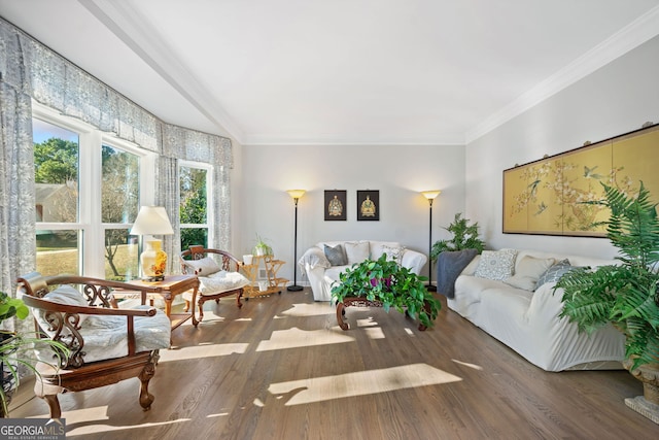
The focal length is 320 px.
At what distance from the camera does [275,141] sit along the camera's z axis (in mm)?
5867

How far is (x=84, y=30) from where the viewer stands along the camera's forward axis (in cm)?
235

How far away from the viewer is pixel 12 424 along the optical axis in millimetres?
1299

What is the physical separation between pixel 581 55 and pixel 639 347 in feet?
9.16

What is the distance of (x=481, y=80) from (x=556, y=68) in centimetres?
73

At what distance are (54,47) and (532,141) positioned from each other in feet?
16.7

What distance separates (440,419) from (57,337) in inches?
88.8

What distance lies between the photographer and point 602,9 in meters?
2.51

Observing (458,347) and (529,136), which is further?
(529,136)

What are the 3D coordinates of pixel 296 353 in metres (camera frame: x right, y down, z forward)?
(-0.30, 1.20, 2.85)

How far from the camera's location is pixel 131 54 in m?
2.69

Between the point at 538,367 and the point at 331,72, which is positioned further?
the point at 331,72

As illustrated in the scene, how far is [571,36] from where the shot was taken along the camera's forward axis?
2857 millimetres

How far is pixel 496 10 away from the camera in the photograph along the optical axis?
2494 millimetres

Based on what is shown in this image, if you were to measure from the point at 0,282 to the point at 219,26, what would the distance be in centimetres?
248

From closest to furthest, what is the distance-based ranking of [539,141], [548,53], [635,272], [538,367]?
[635,272] → [538,367] → [548,53] → [539,141]

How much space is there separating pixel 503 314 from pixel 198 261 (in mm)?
3594

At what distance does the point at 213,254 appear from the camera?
5.13 m

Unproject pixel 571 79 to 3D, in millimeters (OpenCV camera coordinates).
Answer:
(2607, -1506, 3414)

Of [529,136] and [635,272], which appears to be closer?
[635,272]

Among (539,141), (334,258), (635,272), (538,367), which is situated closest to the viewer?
(635,272)

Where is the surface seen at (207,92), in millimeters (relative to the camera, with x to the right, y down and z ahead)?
(-1528, -1599, 3977)

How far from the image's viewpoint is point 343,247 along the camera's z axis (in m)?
5.43
